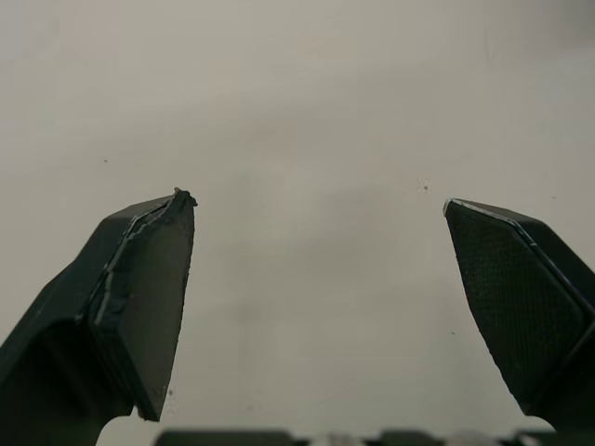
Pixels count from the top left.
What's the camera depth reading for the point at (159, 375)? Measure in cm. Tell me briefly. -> 6.9 centimetres, roughly.
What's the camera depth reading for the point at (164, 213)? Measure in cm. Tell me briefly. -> 7.7 centimetres, roughly.
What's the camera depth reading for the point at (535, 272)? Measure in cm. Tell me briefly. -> 6.6 centimetres, roughly.
